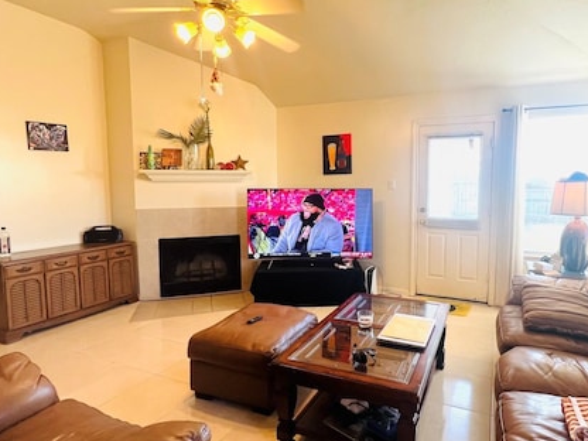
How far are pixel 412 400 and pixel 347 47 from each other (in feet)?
10.4

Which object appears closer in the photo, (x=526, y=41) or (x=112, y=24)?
(x=526, y=41)

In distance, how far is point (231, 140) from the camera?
14.8ft

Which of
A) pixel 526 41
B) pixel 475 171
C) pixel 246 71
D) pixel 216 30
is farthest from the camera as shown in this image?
pixel 246 71

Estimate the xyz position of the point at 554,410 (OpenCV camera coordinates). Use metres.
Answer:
(1.04, 0.76, 1.32)

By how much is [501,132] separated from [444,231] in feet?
3.92

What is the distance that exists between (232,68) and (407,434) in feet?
13.4

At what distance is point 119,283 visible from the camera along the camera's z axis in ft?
13.5

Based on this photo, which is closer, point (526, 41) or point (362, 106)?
point (526, 41)

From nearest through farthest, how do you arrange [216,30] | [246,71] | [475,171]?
[216,30]
[475,171]
[246,71]

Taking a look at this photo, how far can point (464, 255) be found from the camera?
12.5 feet

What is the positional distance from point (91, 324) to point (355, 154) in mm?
3172

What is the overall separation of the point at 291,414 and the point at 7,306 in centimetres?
269

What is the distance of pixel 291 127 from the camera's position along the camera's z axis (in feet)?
15.8

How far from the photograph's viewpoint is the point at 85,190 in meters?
4.20

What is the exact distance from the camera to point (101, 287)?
3968 millimetres

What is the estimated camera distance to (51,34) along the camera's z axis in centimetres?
382

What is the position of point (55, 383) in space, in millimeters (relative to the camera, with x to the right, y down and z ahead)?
(-1505, 1061, 2703)

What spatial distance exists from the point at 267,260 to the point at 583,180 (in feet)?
10.7

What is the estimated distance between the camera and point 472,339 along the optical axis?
2930 millimetres

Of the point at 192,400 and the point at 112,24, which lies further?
the point at 112,24

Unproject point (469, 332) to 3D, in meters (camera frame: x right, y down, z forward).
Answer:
(1.58, 1.00, 3.07)

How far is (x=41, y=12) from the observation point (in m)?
3.70
